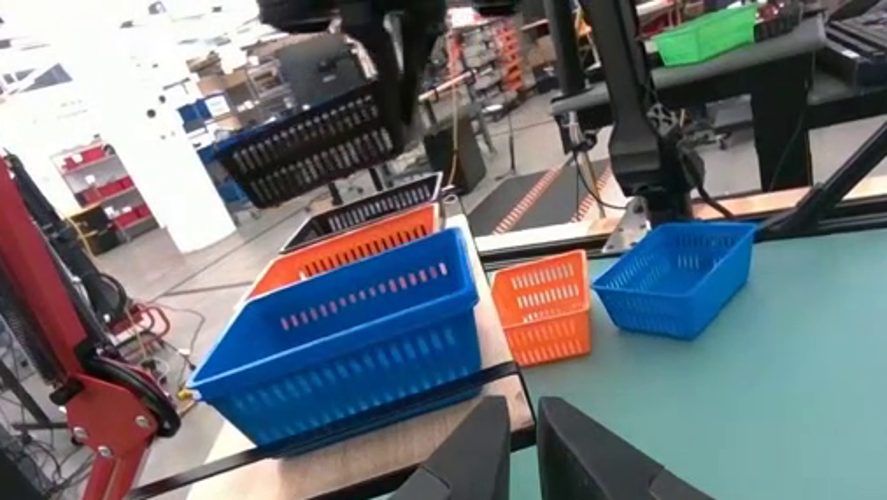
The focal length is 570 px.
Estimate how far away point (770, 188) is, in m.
1.002
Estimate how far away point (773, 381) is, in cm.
44.9
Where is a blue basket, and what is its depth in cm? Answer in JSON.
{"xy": [674, 279], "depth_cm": 63.5}
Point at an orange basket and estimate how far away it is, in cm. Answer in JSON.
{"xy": [542, 292], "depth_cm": 67.9}
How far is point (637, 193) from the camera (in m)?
0.684
